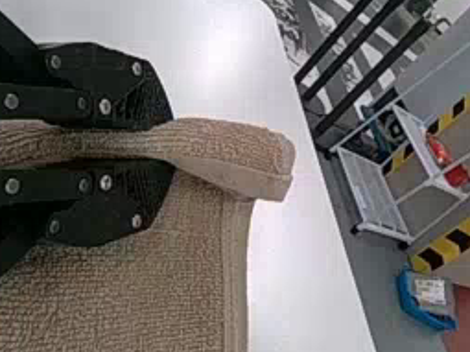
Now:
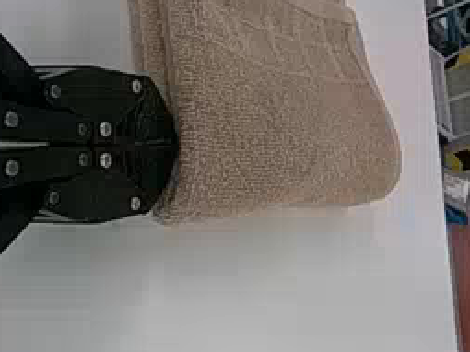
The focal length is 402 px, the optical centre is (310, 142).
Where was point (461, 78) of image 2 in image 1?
[400, 179]
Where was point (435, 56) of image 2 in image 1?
[371, 166]
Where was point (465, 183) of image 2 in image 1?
[438, 283]
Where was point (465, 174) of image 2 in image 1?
[435, 273]
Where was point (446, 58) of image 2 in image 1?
[382, 164]
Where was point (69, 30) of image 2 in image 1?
out of view
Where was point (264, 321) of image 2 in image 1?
out of view
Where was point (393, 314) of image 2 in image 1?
out of view
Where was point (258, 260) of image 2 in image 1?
out of view
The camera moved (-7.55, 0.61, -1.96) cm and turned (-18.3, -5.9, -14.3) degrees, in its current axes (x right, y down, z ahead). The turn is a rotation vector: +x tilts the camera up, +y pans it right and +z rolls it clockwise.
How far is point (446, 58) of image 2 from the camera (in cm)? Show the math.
In image 1: (382, 164)
Lens distortion: small
Corrected for the turn = (382, 164) rotated by (18.3, 5.9, 14.3) degrees = (437, 57)
Disparity in x = 437 - 446 = -9 px, too small to triangulate
Depth by eye ~ 246.5 cm
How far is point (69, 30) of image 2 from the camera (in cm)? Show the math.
In image 1: out of view, so can't triangulate
Depth by eye ~ 21.7 cm
